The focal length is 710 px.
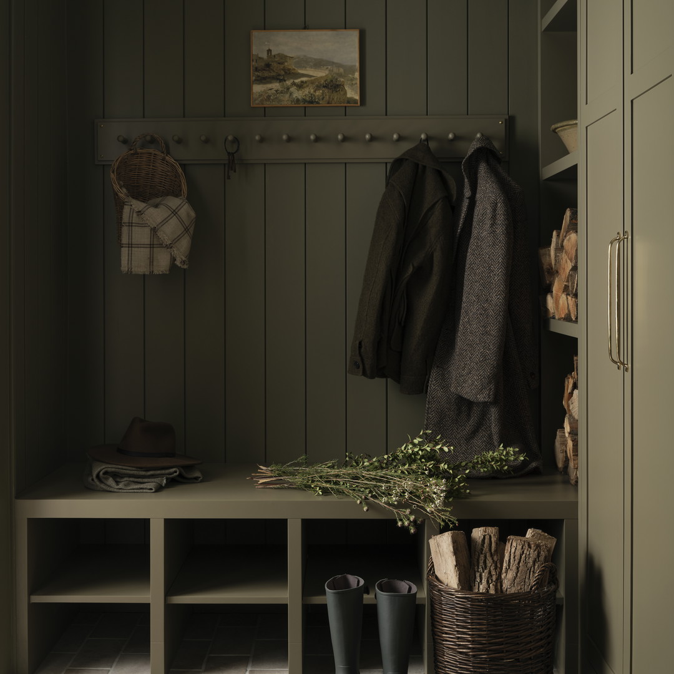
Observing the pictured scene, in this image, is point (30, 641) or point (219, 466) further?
point (219, 466)

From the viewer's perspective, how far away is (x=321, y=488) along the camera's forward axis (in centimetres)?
218

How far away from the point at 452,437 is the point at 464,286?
20.4 inches

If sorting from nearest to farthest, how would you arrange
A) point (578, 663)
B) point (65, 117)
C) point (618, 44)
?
1. point (618, 44)
2. point (578, 663)
3. point (65, 117)

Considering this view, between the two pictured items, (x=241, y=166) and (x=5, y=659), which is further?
(x=241, y=166)

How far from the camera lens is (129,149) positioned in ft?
8.36

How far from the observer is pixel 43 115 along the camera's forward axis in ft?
7.80

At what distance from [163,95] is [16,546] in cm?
161

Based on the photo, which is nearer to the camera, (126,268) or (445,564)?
(445,564)

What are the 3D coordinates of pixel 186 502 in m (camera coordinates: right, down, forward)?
(-0.45, 0.50, 2.14)

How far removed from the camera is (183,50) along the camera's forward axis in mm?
2580

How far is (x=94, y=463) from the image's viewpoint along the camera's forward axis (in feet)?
7.49

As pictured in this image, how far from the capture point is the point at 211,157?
2.57 meters

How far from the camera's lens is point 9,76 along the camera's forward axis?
2.11m

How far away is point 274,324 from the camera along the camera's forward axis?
2.62 metres

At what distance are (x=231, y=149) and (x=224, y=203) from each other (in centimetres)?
20

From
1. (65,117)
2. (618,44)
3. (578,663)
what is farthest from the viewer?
(65,117)

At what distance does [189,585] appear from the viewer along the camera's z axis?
7.35 ft

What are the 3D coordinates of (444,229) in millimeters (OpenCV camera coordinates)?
(360, -362, 2383)

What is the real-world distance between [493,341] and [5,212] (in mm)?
1538

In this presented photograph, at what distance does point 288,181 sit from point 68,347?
1.02m

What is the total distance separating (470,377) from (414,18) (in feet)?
4.32

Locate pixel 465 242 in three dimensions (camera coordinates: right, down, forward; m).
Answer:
(0.44, -0.32, 2.42)
